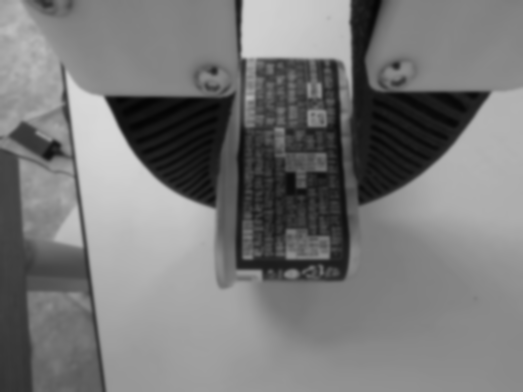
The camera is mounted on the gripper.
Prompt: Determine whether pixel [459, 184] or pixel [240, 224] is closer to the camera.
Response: Pixel [240, 224]

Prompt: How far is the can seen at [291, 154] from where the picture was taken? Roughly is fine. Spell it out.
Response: Eleven centimetres

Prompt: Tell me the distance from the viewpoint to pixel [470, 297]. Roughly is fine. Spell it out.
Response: Sixteen centimetres

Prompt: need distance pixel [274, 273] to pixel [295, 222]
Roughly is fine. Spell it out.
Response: Two centimetres

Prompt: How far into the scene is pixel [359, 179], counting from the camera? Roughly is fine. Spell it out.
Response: Eleven centimetres

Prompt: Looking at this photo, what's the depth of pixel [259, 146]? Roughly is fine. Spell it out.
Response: Eleven centimetres

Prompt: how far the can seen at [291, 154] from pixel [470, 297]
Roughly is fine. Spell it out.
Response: Thirteen centimetres

